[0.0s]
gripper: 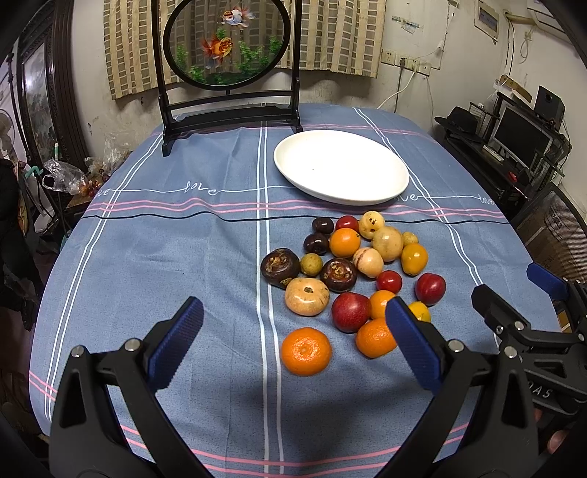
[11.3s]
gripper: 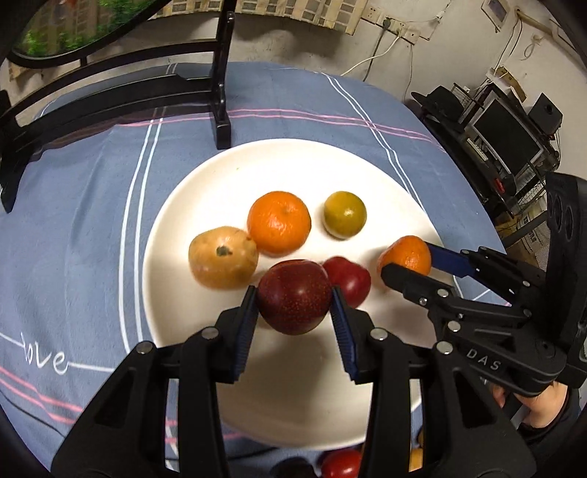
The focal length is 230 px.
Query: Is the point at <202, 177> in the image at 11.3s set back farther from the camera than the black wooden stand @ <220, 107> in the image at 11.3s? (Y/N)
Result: N
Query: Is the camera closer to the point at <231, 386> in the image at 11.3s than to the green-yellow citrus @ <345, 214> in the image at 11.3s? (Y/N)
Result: Y
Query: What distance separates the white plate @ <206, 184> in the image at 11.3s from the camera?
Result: 16.4cm
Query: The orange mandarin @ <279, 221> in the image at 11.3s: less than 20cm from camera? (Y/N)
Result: Y
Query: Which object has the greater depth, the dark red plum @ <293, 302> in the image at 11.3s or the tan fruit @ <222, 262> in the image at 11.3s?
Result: the tan fruit
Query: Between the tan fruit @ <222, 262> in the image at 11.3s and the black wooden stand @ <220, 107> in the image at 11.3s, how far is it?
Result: 17.6cm
